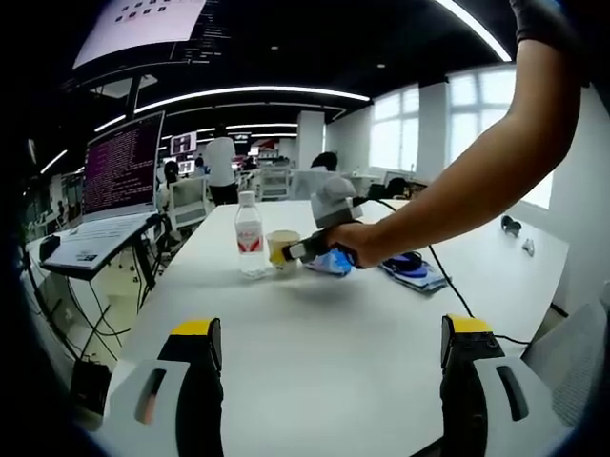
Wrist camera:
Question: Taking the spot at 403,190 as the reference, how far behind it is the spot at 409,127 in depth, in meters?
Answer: 0.42

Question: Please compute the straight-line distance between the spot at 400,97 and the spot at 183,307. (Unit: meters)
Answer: 4.49

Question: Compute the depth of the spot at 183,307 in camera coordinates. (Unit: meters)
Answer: 0.28

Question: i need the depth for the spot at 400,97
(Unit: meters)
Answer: 3.20

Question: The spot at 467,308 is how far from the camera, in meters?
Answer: 0.30

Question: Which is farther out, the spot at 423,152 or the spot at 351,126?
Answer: spot at 351,126

